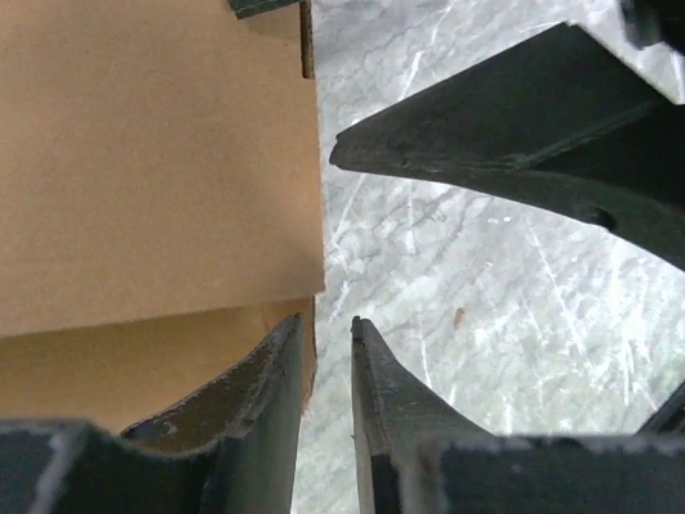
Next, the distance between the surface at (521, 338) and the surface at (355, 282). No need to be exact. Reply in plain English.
They're about 11 centimetres apart.
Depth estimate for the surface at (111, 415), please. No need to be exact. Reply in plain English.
Close to 19 centimetres.
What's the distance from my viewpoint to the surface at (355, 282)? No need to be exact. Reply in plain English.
Maybe 24 centimetres.
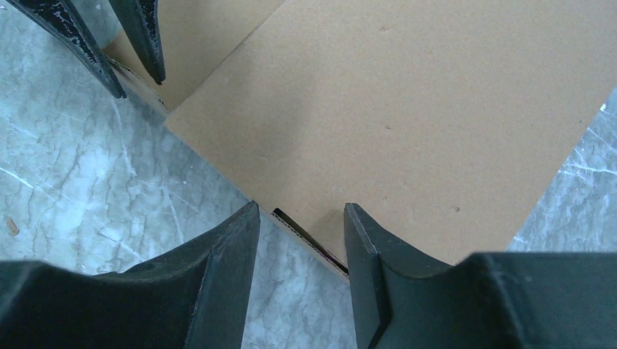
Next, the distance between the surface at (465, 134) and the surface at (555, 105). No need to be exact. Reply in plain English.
They're about 7 centimetres apart.
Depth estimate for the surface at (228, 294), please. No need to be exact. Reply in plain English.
Close to 10 centimetres.
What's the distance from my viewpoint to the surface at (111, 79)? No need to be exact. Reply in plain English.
Maybe 14 centimetres.
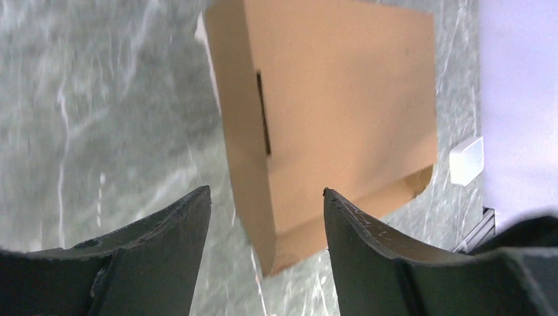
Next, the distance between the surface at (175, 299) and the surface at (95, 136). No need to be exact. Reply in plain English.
They're about 15 centimetres apart.
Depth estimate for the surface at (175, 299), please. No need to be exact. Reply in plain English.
Close to 10 centimetres.
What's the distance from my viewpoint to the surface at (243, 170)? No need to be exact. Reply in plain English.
Maybe 24 centimetres.
